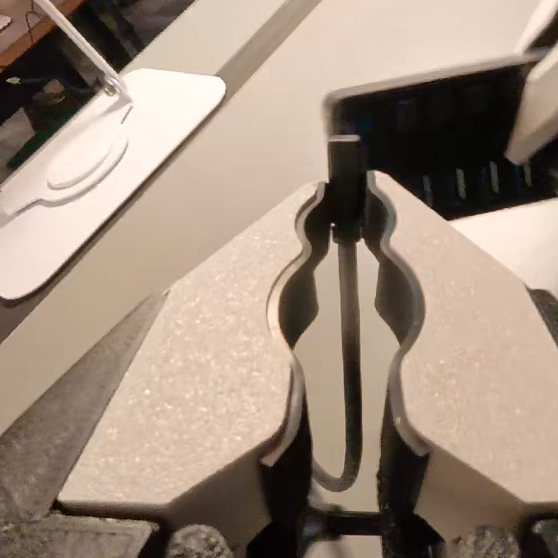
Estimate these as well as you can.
depth from camera for pixel (288, 12)
48.1 cm.
camera to pixel (1, 140) distance pls
250.3 cm.
What is the depth value of pixel (230, 130)?
41.2 cm.
Quick check: how far is pixel (276, 402) from pixel (230, 130)?
35.8 cm.
Could you figure out which of pixel (276, 402) and pixel (1, 70) is farther away?
Pixel (1, 70).
At what distance from the camera does pixel (156, 393) appear?
8.1 cm.
Give the depth of pixel (60, 516) relative to the camera.
6.9 cm.
